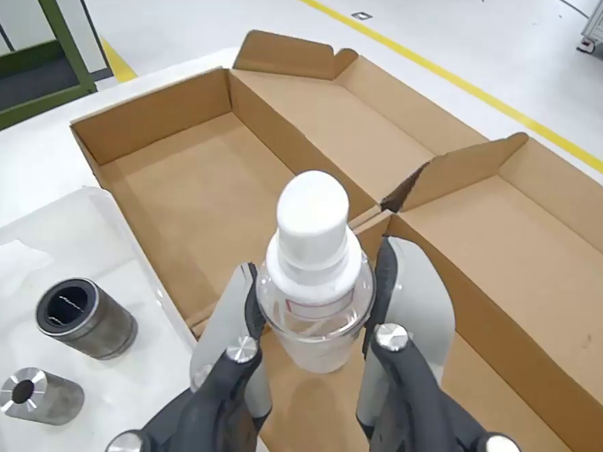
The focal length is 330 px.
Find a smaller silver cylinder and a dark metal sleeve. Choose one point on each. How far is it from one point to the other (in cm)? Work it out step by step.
Smaller silver cylinder: pixel (41, 396), depth ~ 23.4 cm
Dark metal sleeve: pixel (86, 321), depth ~ 24.7 cm
Difference in the image plane ~ 6.3 cm
Depth difference = 24.7 - 23.4 = 1.3 cm
Total distance = sqrt(difference in the image plane**2 + depth difference**2) = sqrt(6.3**2 + 1.3**2) = 6.4 cm
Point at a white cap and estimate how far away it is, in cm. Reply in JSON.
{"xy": [312, 239], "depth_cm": 7.8}
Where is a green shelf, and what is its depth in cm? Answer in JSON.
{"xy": [46, 6], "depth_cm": 61.4}
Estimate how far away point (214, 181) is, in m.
0.414
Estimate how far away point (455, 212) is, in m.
0.339
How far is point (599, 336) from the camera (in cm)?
27.8
